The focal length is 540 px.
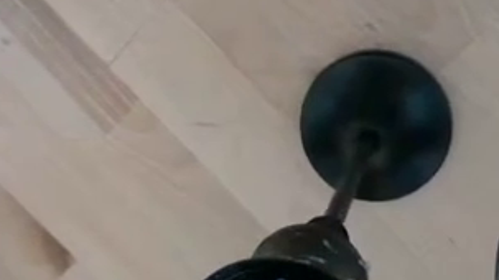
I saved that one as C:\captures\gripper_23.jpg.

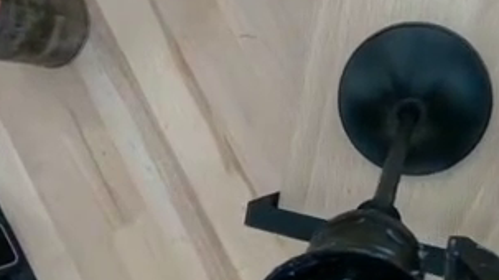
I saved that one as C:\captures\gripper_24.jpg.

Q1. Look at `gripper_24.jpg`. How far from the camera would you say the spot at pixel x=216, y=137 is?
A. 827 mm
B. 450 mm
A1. B

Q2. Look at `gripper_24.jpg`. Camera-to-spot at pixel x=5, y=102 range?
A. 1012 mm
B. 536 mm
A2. B

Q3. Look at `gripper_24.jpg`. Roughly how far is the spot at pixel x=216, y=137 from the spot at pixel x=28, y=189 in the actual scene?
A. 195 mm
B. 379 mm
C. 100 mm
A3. A

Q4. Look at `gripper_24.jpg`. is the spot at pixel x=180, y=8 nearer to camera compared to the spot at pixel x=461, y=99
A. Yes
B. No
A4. B

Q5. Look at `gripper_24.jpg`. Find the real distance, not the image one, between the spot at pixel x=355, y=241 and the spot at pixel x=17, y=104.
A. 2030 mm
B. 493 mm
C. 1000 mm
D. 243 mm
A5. B

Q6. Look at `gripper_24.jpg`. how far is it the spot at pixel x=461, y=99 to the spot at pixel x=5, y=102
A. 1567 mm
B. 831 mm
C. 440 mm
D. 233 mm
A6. C

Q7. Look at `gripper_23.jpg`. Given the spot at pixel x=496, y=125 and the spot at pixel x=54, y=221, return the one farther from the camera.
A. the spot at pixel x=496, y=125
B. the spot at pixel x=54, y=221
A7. B

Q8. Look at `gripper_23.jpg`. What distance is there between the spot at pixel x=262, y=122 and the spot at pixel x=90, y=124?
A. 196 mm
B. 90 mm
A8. B

